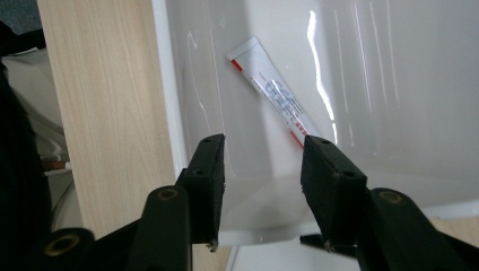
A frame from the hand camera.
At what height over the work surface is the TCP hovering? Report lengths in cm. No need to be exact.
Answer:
14 cm
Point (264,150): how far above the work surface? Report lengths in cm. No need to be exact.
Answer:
0 cm
